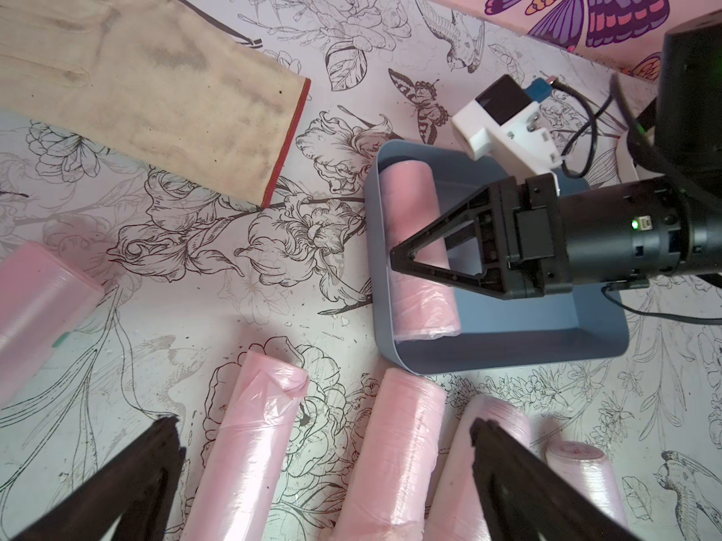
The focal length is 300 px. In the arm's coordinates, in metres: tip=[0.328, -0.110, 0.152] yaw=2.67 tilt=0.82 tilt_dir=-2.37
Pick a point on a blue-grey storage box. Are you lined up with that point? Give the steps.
Blue-grey storage box: pixel (519, 346)
Going straight down, the gripper lands at: (278, 402)
Error right in the picture: about 0.236 m
Error up in the picture: about 0.033 m
Picture right, in the arm's axes = (cos(yaw), sin(yaw)) = (cos(2.67), sin(2.67)) = (-0.891, 0.454)
Picture up, in the arm's axes = (-sin(yaw), cos(yaw)) = (-0.454, -0.891)
Move = error right * picture right + error up * picture up = 0.236 * (-0.891, 0.454) + 0.033 * (-0.454, -0.891) = (-0.225, 0.078) m
New position = tip + move = (0.328, -0.110) + (-0.225, 0.078) = (0.103, -0.032) m
Distance to move = sqrt((-0.225)^2 + 0.078^2) = 0.238 m
Lined up (within 0.02 m)? 0.238 >= 0.02, so no
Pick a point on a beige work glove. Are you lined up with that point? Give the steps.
Beige work glove: pixel (135, 94)
Going straight down, the gripper lands at: (278, 402)
Error right in the picture: about -0.110 m
Error up in the picture: about 0.200 m
Picture right, in the arm's axes = (cos(yaw), sin(yaw)) = (cos(2.67), sin(2.67)) = (-0.891, 0.454)
Picture up, in the arm's axes = (-sin(yaw), cos(yaw)) = (-0.454, -0.891)
Move = error right * picture right + error up * picture up = -0.110 * (-0.891, 0.454) + 0.200 * (-0.454, -0.891) = (0.007, -0.228) m
New position = tip + move = (0.328, -0.110) + (0.007, -0.228) = (0.335, -0.338) m
Distance to move = sqrt(0.007^2 + (-0.228)^2) = 0.228 m
Lined up (within 0.02 m)? 0.228 >= 0.02, so no
